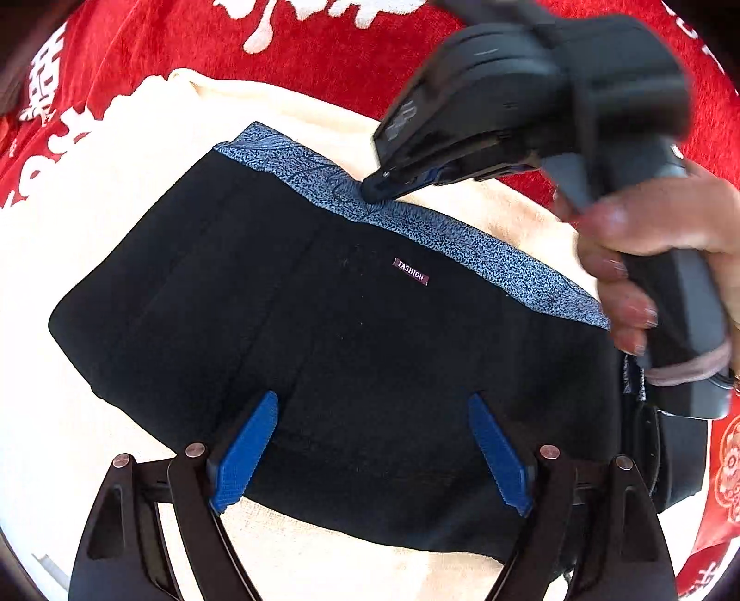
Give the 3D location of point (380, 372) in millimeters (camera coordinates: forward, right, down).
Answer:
(125, 4, 25)

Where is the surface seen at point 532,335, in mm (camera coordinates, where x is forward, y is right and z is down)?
(154, 98, 12)

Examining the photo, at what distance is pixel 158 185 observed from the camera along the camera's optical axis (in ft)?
0.42

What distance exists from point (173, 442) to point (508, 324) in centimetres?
18.4

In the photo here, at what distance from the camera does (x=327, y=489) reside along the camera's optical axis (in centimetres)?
10.3

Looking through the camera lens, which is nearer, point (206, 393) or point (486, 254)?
point (206, 393)

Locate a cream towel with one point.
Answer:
[70,259]

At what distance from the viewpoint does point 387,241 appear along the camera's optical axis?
151mm

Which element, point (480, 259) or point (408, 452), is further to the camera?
point (480, 259)

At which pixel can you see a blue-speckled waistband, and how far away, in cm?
[463, 241], 16.5 cm

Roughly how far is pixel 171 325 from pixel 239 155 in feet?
0.37

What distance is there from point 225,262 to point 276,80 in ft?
0.62

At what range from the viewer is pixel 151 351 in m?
0.10

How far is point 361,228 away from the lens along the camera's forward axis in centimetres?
14.9

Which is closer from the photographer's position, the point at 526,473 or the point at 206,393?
the point at 526,473

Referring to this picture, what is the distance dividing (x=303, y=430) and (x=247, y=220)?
109mm

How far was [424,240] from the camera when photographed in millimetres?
158

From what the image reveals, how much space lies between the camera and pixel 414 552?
0.346 ft

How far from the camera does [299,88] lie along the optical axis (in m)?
0.18
